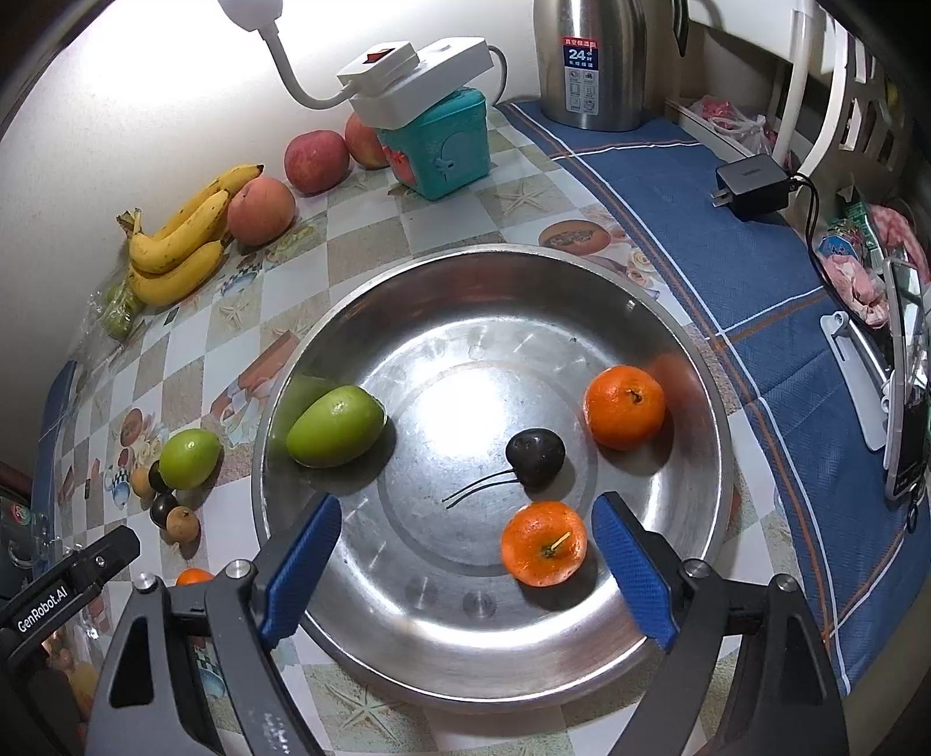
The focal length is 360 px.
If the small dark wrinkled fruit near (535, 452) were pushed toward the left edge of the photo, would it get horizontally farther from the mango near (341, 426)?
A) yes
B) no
B
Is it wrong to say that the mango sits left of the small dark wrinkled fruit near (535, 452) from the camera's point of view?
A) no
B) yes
A
